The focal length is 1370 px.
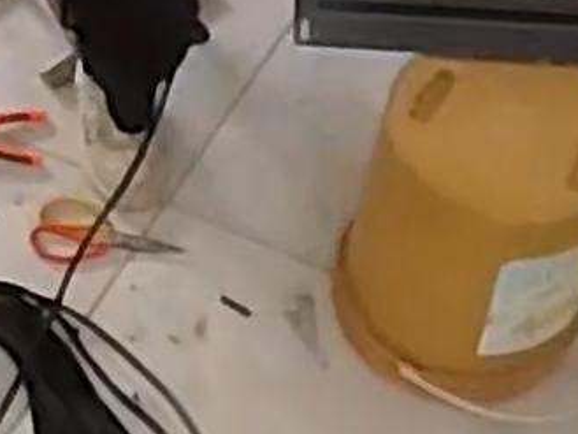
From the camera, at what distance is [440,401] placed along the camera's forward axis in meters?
1.636

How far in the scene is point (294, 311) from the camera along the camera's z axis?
1.710m

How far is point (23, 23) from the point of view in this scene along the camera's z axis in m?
1.960

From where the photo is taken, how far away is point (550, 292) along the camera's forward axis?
152.2 centimetres

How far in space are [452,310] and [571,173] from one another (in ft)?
0.691

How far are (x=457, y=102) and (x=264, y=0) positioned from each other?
0.591 metres

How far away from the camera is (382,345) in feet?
5.330

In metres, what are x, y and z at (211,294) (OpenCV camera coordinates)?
(-0.098, 0.098, 1.722)

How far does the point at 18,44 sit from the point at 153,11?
451 mm

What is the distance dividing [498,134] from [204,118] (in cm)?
53.9

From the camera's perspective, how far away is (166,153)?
5.979 ft

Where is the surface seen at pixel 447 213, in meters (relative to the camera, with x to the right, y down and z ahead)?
(0.167, -0.003, 1.460)

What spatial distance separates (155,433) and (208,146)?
0.437 metres

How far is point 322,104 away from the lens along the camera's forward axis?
1978mm

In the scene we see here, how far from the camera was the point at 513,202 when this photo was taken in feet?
4.663

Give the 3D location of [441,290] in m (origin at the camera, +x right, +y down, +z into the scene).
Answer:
(0.168, 0.082, 1.518)

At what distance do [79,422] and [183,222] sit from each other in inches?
12.57

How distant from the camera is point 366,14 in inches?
58.90
